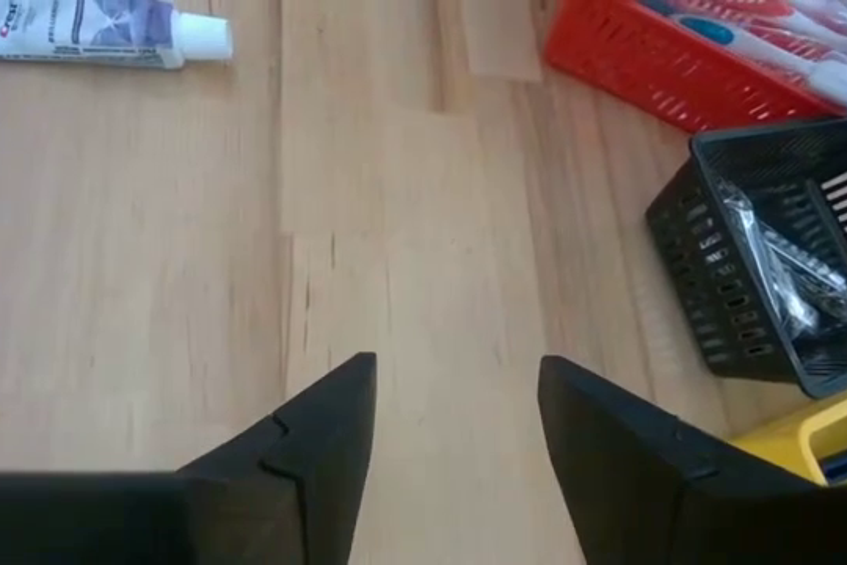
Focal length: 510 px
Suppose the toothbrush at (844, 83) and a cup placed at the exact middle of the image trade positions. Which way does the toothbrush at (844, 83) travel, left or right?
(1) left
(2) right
1
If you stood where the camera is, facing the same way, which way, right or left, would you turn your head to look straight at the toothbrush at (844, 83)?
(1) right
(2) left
1
